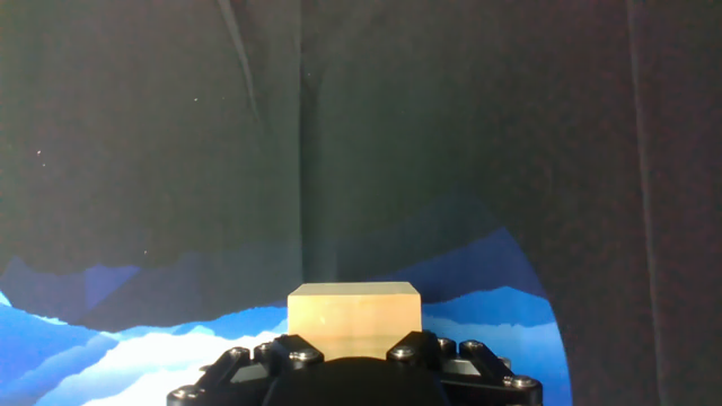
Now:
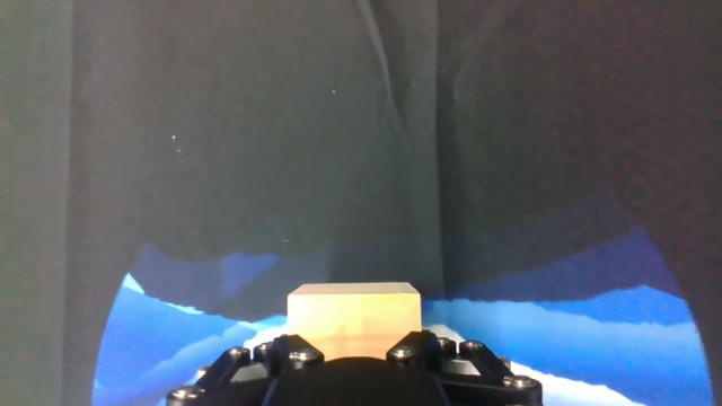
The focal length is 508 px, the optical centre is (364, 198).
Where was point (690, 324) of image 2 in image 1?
[553, 324]
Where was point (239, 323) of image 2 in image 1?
[101, 333]
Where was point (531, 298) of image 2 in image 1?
hidden
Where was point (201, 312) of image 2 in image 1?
[65, 323]
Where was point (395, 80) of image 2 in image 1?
[258, 85]
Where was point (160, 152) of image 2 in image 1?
[24, 166]
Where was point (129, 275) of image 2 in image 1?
out of view
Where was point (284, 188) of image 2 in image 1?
[147, 198]
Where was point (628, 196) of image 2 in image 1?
[493, 196]
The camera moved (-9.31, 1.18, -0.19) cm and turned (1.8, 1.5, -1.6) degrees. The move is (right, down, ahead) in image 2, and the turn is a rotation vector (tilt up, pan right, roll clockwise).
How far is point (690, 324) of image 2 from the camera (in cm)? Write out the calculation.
Same point in image 1: (553, 324)
Lens distortion: small
With the camera's turn undone = (553, 324) rotated by (-1.8, -1.5, 1.6) degrees = (536, 345)
Parallax in x = 536 − 690 = -154 px
Pixels from centre = 536 − 364 = 172 px
Depth = (focal length × move right − pixels from centre × move ahead) ÷ parallax = (508 × (-9.31) − 172 × (-0.19)) ÷ (-154) = (-4729.48 − (-32.68)) ÷ (-154) = -4696.8 ÷ (-154) = 30.5 cm
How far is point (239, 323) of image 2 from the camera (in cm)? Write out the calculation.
Same point in image 1: (101, 333)
Lens distortion: small
With the camera's turn undone = (101, 333) rotated by (-1.8, -1.5, 1.6) degrees = (77, 345)
Parallax in x = 77 − 239 = -162 px
Pixels from centre = 77 − 364 = -287 px
Depth = (focal length × move right − pixels from centre × move ahead) ÷ parallax = (508 × (-9.31) − (-287) × (-0.19)) ÷ (-162) = (-4729.48 − 54.53) ÷ (-162) = -4784.01 ÷ (-162) = 29.5 cm
